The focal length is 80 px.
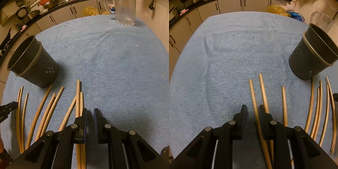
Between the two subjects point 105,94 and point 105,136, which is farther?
point 105,94

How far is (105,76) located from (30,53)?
5.31 inches

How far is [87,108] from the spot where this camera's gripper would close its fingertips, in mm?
7

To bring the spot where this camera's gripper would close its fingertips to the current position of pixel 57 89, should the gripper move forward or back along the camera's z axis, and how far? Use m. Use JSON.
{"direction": "forward", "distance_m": 0.034}

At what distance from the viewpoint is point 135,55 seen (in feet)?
0.475

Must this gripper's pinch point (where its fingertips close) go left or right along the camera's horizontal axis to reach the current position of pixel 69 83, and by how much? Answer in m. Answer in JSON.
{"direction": "left", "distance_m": 0.038}

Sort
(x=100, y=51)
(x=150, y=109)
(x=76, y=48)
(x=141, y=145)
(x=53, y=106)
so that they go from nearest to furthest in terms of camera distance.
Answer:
(x=141, y=145)
(x=150, y=109)
(x=53, y=106)
(x=100, y=51)
(x=76, y=48)

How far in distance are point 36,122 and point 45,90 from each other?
0.260ft

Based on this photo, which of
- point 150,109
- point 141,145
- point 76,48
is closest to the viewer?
point 141,145

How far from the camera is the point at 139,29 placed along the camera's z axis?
0.178 m

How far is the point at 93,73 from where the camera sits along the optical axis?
152mm

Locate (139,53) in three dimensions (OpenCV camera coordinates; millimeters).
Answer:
(126, -76, 144)

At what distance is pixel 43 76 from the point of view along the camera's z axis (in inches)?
5.61

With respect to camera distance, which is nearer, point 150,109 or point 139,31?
point 150,109

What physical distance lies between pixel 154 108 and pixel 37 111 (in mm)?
236

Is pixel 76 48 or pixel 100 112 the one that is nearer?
pixel 100 112

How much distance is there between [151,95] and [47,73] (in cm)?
20.2

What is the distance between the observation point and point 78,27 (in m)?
0.248

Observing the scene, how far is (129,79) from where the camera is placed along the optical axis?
0.129 meters

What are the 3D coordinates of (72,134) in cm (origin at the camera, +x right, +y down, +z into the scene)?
(-1.2, 4.8, 6.5)

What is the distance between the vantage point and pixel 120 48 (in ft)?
0.529

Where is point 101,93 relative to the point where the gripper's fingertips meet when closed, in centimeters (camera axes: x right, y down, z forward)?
(2.0, -2.8, 0.7)

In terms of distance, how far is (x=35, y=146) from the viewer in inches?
1.66

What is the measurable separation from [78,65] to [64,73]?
0.034 m

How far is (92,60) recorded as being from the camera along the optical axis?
166mm

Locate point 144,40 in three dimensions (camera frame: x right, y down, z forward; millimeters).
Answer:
(169, -132, 156)
